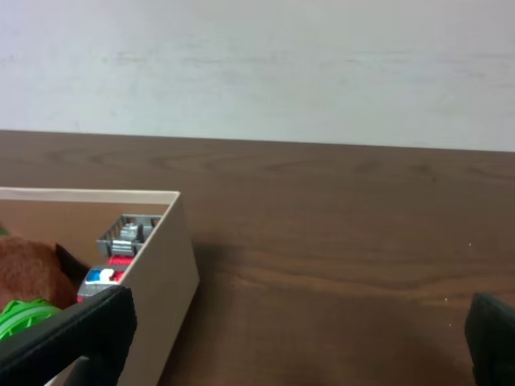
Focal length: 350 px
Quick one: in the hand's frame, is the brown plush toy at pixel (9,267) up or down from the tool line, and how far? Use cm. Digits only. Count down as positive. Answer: +7.6
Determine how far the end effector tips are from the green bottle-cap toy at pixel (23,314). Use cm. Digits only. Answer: 20.9
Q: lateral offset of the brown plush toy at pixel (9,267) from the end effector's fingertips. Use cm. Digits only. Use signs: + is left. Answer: +19.9
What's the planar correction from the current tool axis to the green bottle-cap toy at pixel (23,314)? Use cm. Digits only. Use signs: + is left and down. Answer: [+16.8, +8.6]
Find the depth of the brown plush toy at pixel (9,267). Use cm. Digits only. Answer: 23.9
